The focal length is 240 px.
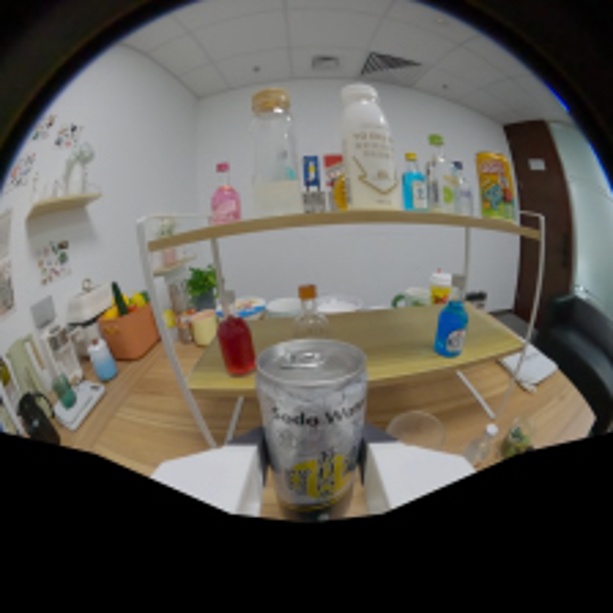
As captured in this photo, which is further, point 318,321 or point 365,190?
point 318,321

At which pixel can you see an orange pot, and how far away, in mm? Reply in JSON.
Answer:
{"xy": [129, 329], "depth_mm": 558}

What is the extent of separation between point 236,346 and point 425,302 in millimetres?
600

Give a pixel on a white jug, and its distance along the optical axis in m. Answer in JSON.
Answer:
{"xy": [368, 149], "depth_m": 0.175}

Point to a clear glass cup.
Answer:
[414, 428]

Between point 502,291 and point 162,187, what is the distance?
3.474 m

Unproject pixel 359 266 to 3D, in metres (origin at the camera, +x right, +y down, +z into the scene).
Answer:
(0.467, -0.364, 2.044)

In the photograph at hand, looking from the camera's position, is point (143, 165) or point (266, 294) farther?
point (266, 294)

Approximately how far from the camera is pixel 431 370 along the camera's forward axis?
24.0 centimetres

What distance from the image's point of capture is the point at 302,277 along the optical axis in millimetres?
2072

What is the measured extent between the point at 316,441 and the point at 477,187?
2.750 meters

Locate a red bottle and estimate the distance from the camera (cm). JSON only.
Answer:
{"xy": [236, 343], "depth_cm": 24.7}

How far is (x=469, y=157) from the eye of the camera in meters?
1.626

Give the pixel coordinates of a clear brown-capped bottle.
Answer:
[310,313]

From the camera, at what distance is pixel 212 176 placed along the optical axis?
173.8cm

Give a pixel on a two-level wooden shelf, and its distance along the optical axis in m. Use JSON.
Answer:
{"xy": [398, 359], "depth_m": 0.268}

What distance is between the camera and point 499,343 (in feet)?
0.850

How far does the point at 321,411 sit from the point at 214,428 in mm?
378

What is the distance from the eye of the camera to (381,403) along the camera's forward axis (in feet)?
1.328

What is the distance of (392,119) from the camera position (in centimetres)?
154.5

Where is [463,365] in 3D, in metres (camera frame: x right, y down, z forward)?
(0.192, 0.070, 0.240)

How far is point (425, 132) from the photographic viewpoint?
1575mm
